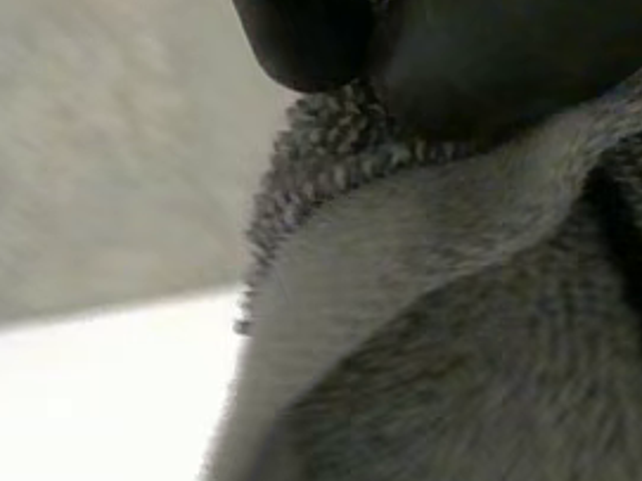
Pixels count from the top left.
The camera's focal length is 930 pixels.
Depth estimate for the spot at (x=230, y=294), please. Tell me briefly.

Close to 0.677m.

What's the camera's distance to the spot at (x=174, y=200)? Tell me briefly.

Roughly 0.663m.

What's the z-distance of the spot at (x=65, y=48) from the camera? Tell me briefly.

That's 0.618m.

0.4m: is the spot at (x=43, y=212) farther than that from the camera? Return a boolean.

true

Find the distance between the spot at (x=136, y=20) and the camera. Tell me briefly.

Looks like 0.625m.

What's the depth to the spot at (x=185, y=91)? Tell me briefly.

Roughly 0.647m from the viewpoint.

